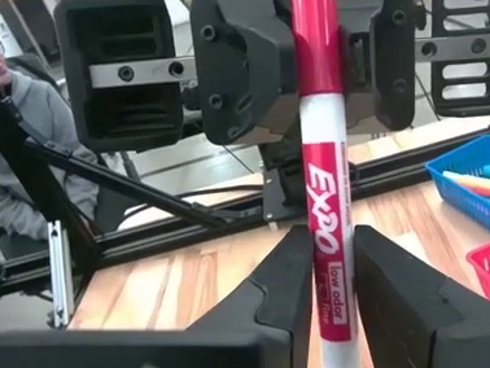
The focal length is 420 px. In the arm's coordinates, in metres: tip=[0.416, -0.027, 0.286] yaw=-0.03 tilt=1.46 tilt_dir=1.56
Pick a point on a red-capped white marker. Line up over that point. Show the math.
Red-capped white marker: pixel (315, 126)
Spot straight below the gripper: (330, 238)
Gap right in the image ≈ 0.003 m
Gap up in the image ≈ 0.006 m
Image right, in the arm's axes = (cos(yaw), sin(yaw)) = (cos(-0.03), sin(-0.03)) = (1.000, -0.030)
Image up, in the arm's axes = (-sin(yaw), cos(yaw)) = (0.030, 1.000)
Move = gap right · image right + gap up · image up = 0.003 · (1.000, -0.030) + 0.006 · (0.030, 1.000) = (0.003, 0.006) m
Target = tip + move = (0.416, -0.027) + (0.003, 0.006) = (0.419, -0.021) m
Length of the move = √(0.003² + 0.006²) = 0.007 m
Lined up to begin with (within 0.02 m)? 0.007 < 0.02, so yes
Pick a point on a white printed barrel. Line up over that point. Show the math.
White printed barrel: pixel (328, 242)
Spot straight below the gripper: (330, 238)
Gap right in the image ≈ 0.000 m
Gap up in the image ≈ -0.007 m
Image right, in the arm's axes = (cos(yaw), sin(yaw)) = (cos(-0.03), sin(-0.03)) = (1.000, -0.030)
Image up, in the arm's axes = (-sin(yaw), cos(yaw)) = (0.030, 1.000)
Move = gap right · image right + gap up · image up = 0.000 · (1.000, -0.030) + (-0.007) · (0.030, 1.000) = (0.000, -0.007) m
Target = tip + move = (0.416, -0.027) + (0.000, -0.007) = (0.416, -0.034) m
Length of the move = √(0.000² + (-0.007)²) = 0.007 m
Lined up to begin with (within 0.02 m)? 0.007 < 0.02, so yes
